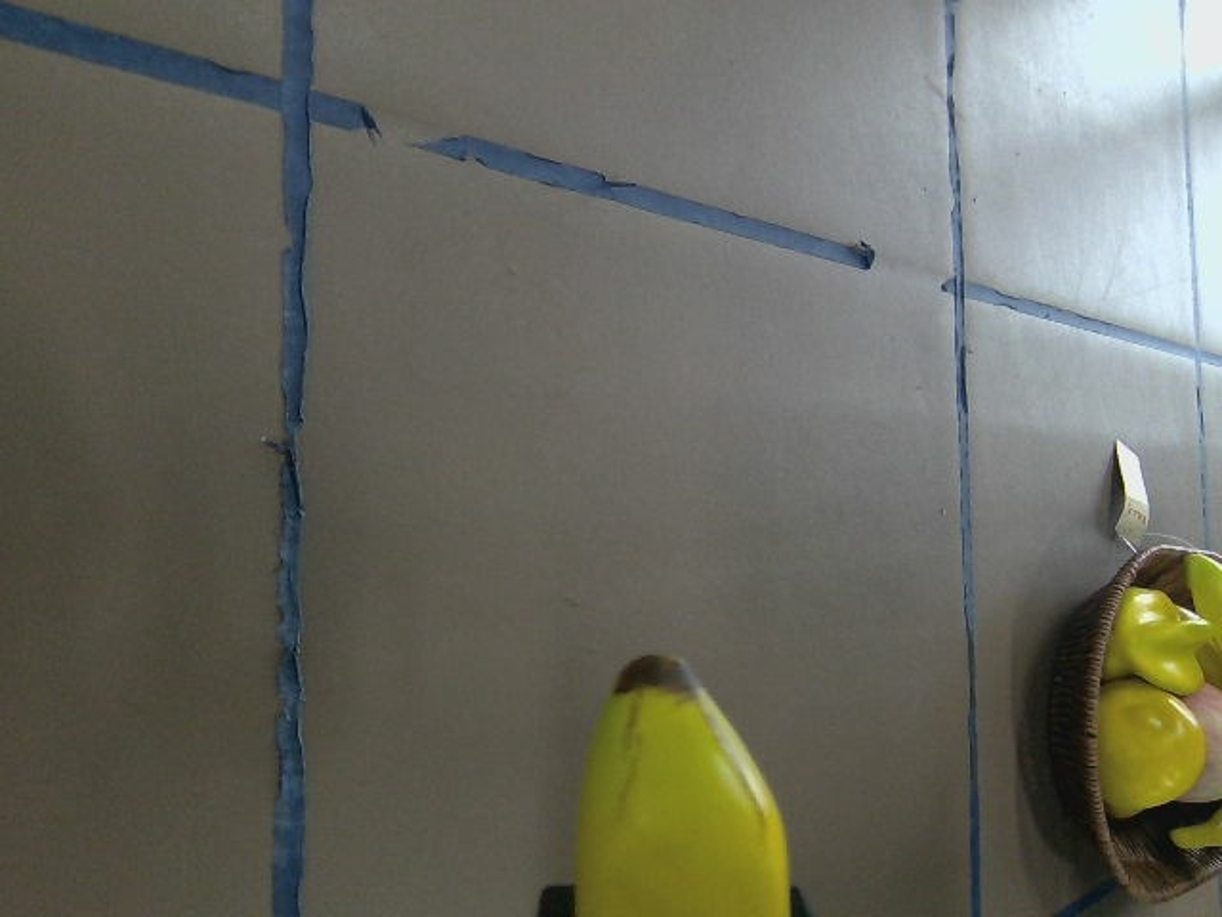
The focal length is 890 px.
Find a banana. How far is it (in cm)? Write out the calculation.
Location: (680, 830)
Edges: (583, 786), (766, 786)
Apparent span = 766 - 583 = 183 px
Physical span: about 2.8 cm
Distance from the camera = focal length * physical span / apparent span = 890 * 2.8 / 183 = 13.6 cm
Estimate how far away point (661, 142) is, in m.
0.380
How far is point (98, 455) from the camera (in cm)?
24.1
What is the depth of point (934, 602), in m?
0.498
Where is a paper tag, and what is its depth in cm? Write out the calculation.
Location: (1135, 514)
Edges: (1132, 449), (1132, 543)
Apparent span = 543 - 449 = 94 px
Physical span: about 7.1 cm
Distance from the camera = focal length * physical span / apparent span = 890 * 7.1 / 94 = 67.2 cm
